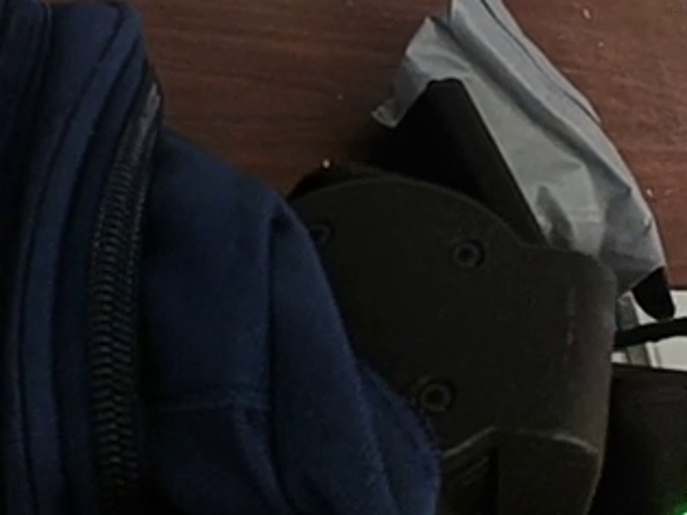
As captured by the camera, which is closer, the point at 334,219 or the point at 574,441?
the point at 574,441

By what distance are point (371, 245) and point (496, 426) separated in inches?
1.51

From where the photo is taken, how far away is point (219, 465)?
9.9 centimetres

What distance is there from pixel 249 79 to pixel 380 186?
32.0cm

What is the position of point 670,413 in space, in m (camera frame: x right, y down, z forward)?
(0.080, 0.040, 0.167)

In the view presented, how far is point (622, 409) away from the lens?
172 mm

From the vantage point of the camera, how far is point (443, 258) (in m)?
0.121

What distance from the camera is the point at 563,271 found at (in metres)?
0.115

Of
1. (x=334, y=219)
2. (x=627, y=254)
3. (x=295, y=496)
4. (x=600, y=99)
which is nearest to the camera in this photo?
(x=295, y=496)

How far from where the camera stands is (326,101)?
1.465ft

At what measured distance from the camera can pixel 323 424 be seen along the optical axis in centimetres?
9.8

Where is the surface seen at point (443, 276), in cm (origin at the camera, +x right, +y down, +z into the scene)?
(1.6, 0.3, 11.9)

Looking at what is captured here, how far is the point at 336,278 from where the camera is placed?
122 mm

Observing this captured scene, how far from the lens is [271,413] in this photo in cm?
10.1

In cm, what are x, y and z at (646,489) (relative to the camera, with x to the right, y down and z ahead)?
(7.0, 5.6, 15.7)

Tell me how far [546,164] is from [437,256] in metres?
0.267

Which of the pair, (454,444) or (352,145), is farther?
(352,145)

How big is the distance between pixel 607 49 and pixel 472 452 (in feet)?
1.884

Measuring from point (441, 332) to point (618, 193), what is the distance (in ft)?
0.923

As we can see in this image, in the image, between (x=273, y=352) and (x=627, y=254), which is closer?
(x=273, y=352)

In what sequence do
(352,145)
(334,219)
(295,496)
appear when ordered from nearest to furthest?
1. (295,496)
2. (334,219)
3. (352,145)

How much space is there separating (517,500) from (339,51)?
0.392m

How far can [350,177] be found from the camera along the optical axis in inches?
5.41
